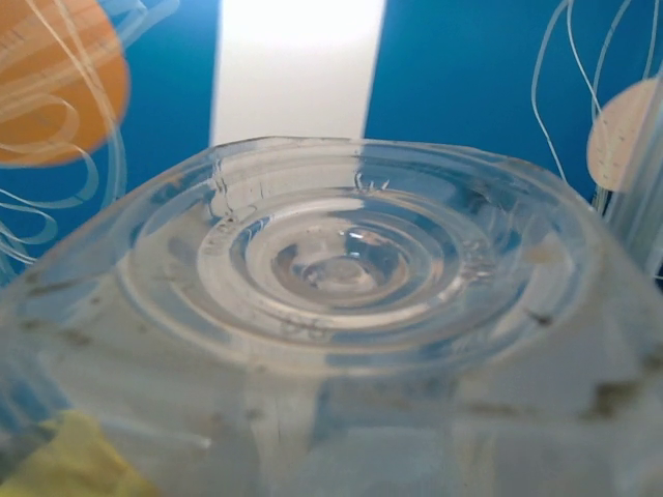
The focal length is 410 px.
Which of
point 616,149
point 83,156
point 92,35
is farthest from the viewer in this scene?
point 616,149

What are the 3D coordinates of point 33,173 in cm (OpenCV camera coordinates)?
(-23.8, -6.1, 32.4)

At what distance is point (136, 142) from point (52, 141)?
6.4cm

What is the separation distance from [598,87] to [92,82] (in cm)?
42.0

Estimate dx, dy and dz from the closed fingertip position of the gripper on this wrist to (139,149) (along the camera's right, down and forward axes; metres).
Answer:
(-0.155, -0.114, 0.234)

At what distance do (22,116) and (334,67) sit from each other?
0.803 feet

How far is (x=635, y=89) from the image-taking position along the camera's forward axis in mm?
358

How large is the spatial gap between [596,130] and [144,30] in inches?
15.39

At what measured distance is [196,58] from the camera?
1.025 feet

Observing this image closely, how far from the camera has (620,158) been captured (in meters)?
0.378

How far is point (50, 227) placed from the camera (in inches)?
13.35

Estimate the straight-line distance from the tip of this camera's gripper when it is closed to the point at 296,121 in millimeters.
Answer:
282

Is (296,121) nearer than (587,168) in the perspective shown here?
Yes

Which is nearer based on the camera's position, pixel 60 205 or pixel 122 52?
pixel 122 52

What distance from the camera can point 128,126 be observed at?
32.2 centimetres

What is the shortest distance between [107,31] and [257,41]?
4.35 inches

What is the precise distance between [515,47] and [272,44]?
200 mm

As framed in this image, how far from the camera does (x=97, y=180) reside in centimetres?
33.2

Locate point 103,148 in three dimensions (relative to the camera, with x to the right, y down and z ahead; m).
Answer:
(-0.182, -0.080, 0.325)

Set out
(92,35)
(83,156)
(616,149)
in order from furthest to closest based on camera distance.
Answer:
(616,149) > (83,156) > (92,35)

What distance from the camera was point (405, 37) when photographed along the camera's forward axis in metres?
0.324

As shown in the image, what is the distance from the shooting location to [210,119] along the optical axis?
0.328 meters

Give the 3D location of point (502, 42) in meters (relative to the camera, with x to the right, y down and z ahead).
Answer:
(0.144, -0.170, 0.334)

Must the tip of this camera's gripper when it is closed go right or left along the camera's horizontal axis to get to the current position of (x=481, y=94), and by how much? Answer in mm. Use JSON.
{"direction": "right", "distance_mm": 128}

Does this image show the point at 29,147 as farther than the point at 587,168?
No

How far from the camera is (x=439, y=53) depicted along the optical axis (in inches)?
13.03
